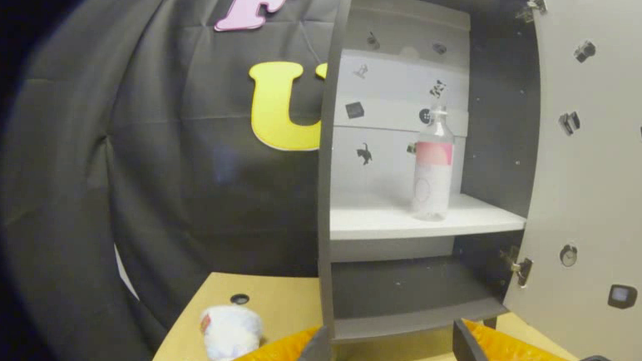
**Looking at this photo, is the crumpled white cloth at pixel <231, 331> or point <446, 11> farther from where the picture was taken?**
point <446, 11>

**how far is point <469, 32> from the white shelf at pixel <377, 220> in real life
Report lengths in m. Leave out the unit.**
0.719

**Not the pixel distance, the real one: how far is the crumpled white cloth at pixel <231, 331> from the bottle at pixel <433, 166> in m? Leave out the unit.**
0.532

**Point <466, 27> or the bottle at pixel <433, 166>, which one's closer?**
bottle at pixel <433, 166>

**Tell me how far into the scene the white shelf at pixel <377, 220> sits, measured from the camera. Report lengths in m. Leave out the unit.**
0.430

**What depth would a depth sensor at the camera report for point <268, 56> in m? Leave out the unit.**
0.837

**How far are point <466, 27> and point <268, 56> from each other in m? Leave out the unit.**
0.665

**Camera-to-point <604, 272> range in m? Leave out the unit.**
0.187

